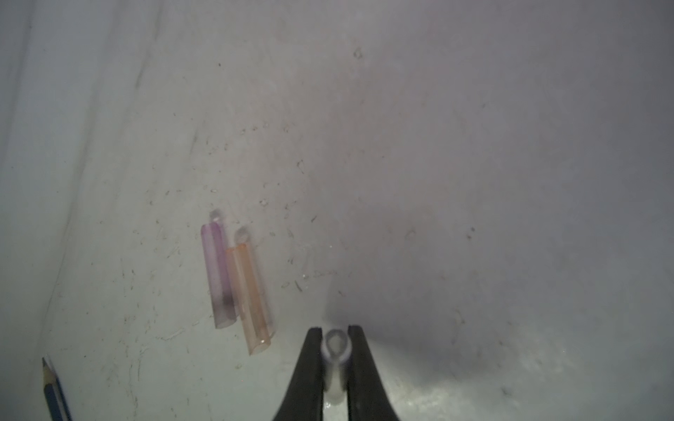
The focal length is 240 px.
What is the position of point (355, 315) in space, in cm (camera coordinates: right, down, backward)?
(1.0, 4.4, -10.2)

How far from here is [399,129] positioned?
0.093 m

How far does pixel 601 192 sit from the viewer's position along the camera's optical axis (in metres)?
0.075

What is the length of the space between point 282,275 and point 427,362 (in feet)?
0.229

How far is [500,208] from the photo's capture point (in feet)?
0.275

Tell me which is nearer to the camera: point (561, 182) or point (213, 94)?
point (561, 182)

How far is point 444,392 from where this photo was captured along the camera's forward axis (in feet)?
0.303

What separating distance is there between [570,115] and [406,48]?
0.192ft

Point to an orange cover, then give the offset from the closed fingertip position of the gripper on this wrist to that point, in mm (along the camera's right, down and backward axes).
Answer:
(251, 295), offset (-40, -10, -19)

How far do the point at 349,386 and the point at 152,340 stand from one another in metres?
0.132

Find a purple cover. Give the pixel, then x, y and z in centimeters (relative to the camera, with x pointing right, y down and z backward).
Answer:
[217,277], at (-5.7, 3.3, -11.6)

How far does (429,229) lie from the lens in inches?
3.60

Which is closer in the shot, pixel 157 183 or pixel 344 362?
pixel 344 362

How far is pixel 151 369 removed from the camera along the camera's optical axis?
145 millimetres

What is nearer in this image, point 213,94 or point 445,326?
point 445,326

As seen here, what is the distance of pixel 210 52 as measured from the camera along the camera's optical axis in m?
0.120

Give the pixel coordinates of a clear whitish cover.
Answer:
(334, 386)

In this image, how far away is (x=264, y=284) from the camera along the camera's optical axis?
115 mm

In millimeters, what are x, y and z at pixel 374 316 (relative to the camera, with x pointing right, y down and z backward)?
(18, 44, -100)

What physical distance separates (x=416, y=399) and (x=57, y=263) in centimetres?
24.6
